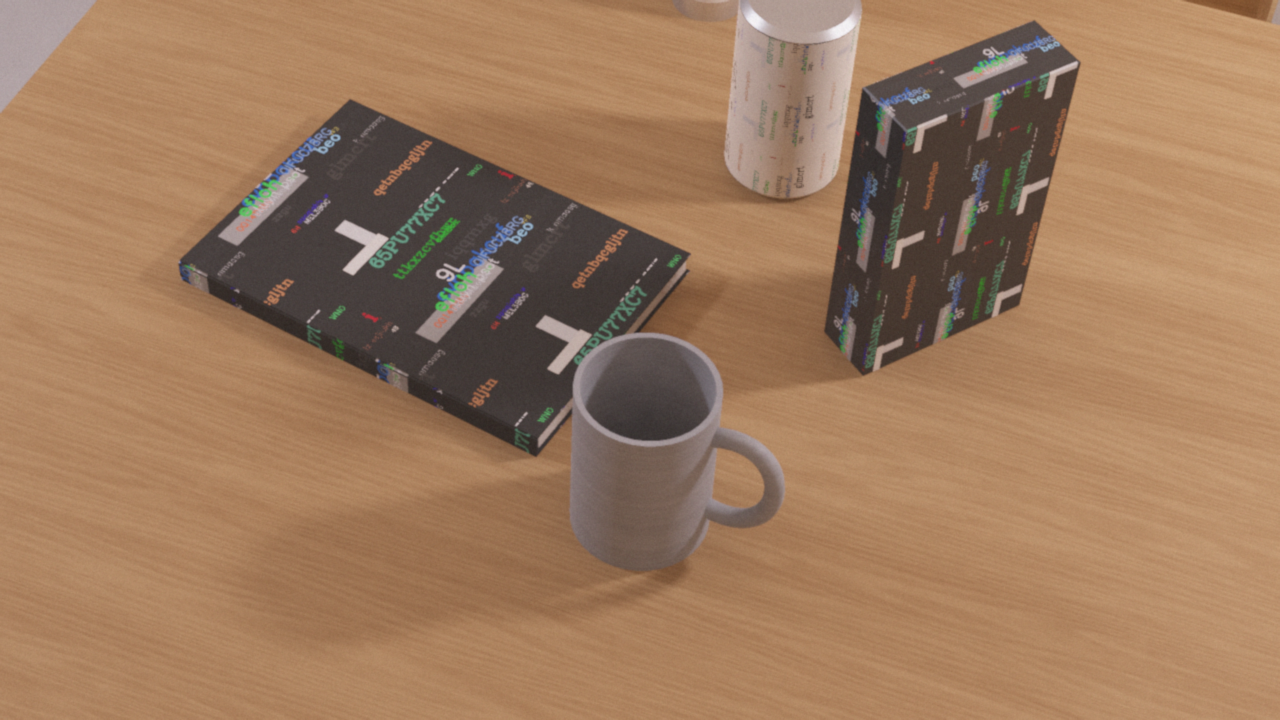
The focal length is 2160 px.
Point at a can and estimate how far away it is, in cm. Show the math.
Pixel: (790, 93)
Edge pixels: (731, 91), (847, 102)
Span in the image = √((847 − 731)² + (102 − 91)²) = 117 px
Real span ≈ 6.4 cm
Distance from the camera = focal length × real span / span in the image = 2160 × 6.4 / 117 = 118.2 cm
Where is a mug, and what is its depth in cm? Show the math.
Pixel: (654, 481)
Edge pixels: (605, 342), (698, 546)
Span in the image = √((698 − 605)² + (546 − 342)²) = 224 px
Real span ≈ 11.4 cm
Distance from the camera = focal length × real span / span in the image = 2160 × 11.4 / 224 = 109.9 cm
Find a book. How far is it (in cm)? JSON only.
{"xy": [436, 271], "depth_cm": 116.2}
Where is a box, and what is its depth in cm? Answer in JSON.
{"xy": [947, 193], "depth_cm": 106.7}
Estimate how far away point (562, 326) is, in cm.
113.9
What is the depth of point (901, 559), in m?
1.06
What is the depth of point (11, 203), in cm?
120.3
